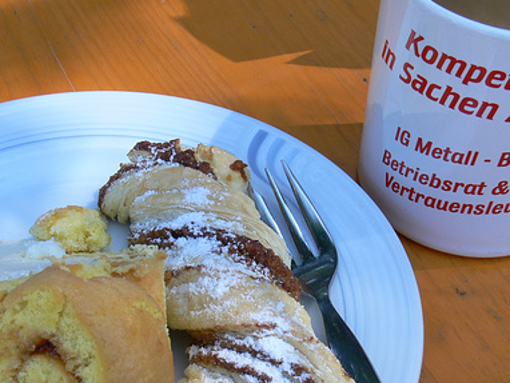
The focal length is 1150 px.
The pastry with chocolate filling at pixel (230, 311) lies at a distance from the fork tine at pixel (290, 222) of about 7.1 cm.
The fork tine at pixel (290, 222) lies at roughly 41.4 cm from the camera.
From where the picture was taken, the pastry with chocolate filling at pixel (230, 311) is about 35.2 cm away.
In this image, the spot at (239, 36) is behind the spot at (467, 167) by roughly 12.7 cm.
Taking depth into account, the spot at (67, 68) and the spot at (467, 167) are 19.1 cm apart.
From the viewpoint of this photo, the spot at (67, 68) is 49.4 cm away.
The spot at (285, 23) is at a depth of 53.2 cm.
